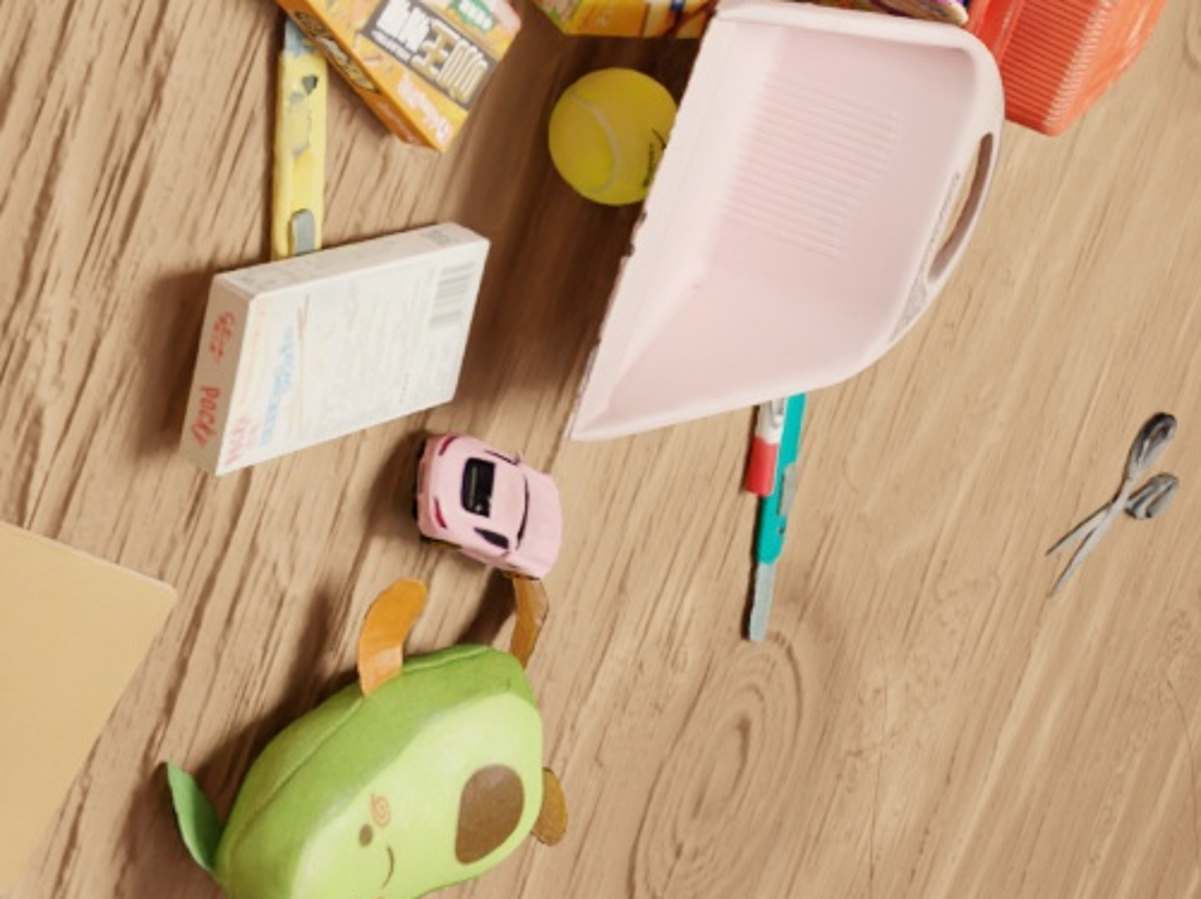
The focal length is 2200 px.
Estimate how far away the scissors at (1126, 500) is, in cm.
169.3
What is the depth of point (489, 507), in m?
1.060
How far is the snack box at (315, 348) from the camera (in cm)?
96.6
